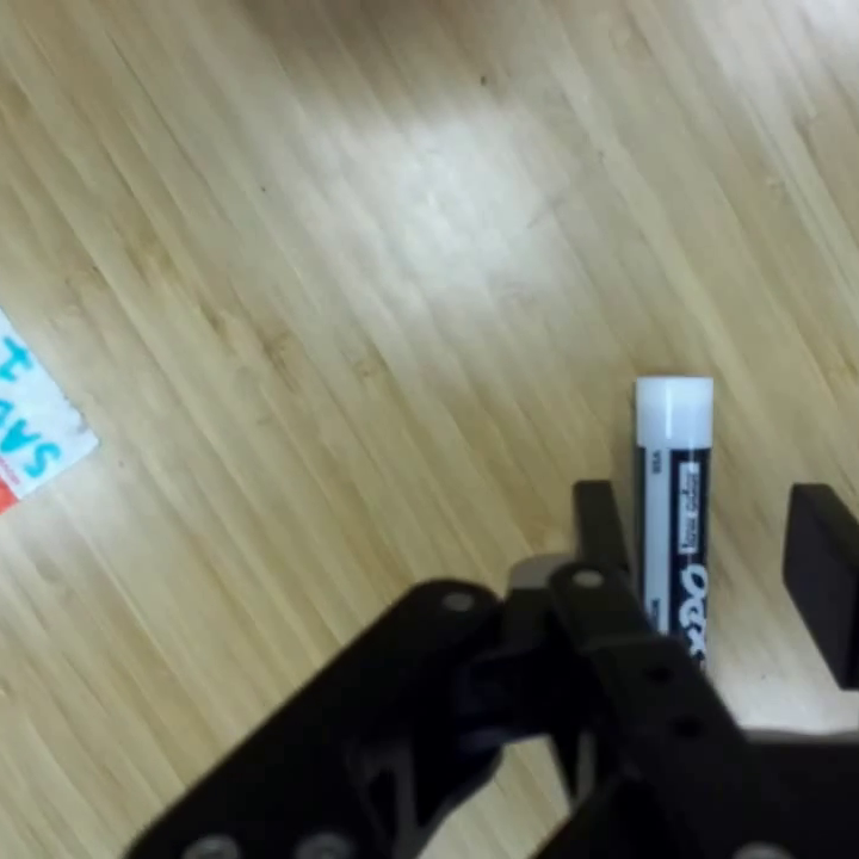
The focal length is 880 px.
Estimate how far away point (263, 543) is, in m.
0.218
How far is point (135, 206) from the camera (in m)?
0.210
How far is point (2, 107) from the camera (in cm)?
20.6
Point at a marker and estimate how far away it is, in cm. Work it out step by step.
Location: (675, 397)
Edge pixels: (641, 521), (706, 521)
Apparent size = 706 - 641 = 65 px
Real size ≈ 1.5 cm
Depth = focal length × real size / apparent size = 880 × 1.5 / 65 = 20.3 cm
